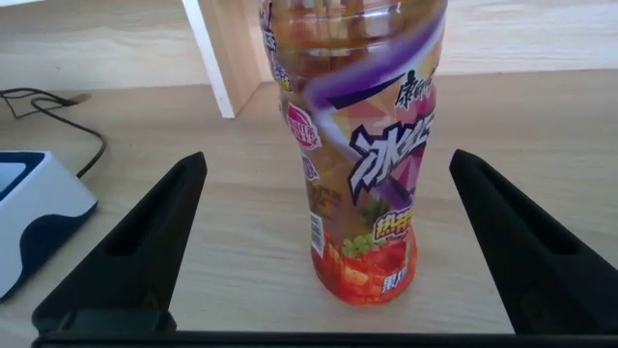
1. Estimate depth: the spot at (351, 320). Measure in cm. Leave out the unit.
17.9
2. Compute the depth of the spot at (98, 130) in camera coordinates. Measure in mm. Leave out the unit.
411
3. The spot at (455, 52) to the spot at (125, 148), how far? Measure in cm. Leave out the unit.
39.2
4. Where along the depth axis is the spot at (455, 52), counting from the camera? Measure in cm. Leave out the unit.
34.9
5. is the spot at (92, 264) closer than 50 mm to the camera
no
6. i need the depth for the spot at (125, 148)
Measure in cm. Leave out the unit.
36.5
